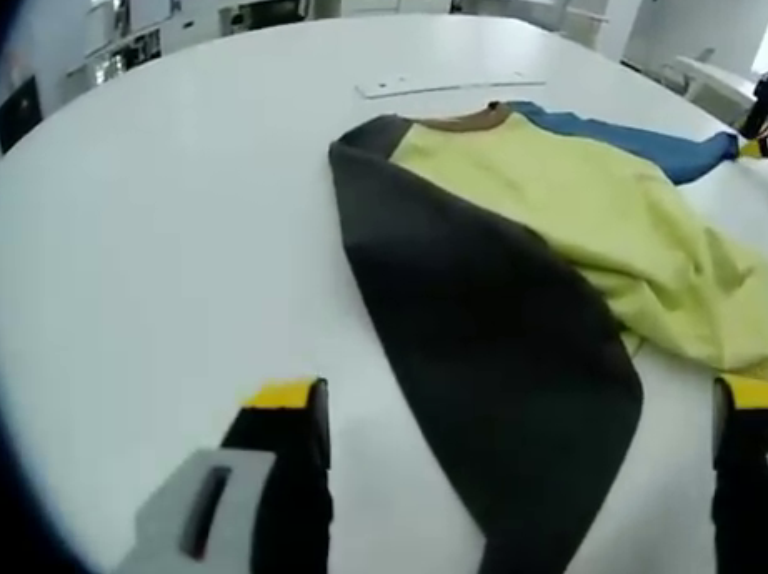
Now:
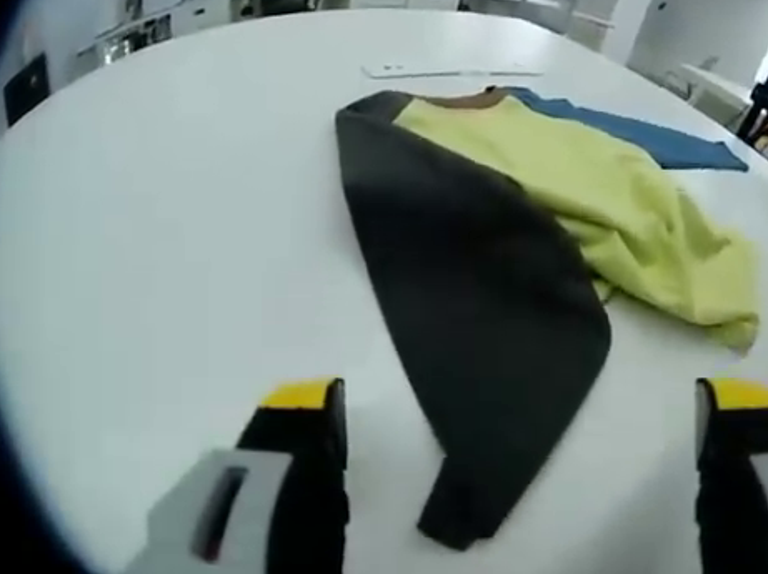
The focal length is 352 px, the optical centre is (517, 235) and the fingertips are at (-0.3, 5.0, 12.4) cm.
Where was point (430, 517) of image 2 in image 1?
out of view
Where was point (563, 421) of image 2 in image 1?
[599, 499]
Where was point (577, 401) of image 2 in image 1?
[611, 476]
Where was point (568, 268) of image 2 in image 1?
[593, 317]
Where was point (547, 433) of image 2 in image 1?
[584, 513]
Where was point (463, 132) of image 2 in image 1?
[468, 159]
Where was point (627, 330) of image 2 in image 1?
[657, 385]
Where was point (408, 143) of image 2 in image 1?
[411, 189]
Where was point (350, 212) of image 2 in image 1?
[350, 263]
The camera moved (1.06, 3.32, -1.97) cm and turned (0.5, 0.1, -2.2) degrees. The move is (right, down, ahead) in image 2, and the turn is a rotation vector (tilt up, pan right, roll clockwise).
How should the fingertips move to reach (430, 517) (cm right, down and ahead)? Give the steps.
Match in image 1: out of view, so can't triangulate
Depth: about 9.8 cm
Right of the camera: about -3.3 cm
Down from the camera: about 10.7 cm
Offset = (right, down, depth) - fingertips = (-3.3, 10.7, 9.8) - (-0.3, 5.0, 12.4) = (-3.0, 5.7, -2.6) cm
Would closing now pinch that exact spot? no
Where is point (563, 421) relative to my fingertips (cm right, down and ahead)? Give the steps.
Match in image 1: (599, 499)
Lens distortion: too large to triangulate
Depth: about 14.1 cm
Right of the camera: about 2.1 cm
Down from the camera: about 8.3 cm
Offset = (right, down, depth) - fingertips = (2.1, 8.3, 14.1) - (-0.3, 5.0, 12.4) = (2.4, 3.3, 1.7) cm
Would closing now pinch that exact spot? no
